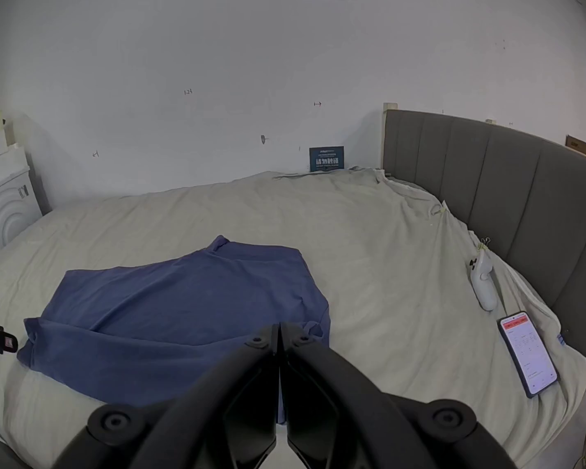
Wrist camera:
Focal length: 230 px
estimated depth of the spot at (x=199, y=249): 55 centimeters.
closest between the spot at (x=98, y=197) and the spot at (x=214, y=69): The spot at (x=214, y=69).
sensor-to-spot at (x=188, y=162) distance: 106 centimeters.
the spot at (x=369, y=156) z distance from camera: 114 centimeters.
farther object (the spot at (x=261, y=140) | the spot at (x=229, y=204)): The spot at (x=261, y=140).
